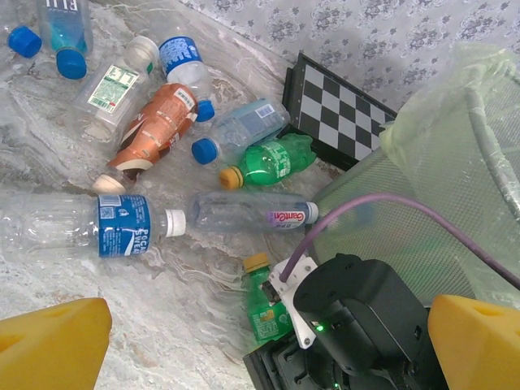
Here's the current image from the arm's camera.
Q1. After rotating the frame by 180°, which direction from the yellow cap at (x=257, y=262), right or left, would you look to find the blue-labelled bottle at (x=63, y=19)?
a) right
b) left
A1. a

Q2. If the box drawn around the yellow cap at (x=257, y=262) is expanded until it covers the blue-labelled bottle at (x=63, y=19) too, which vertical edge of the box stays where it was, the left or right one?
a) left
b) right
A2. b

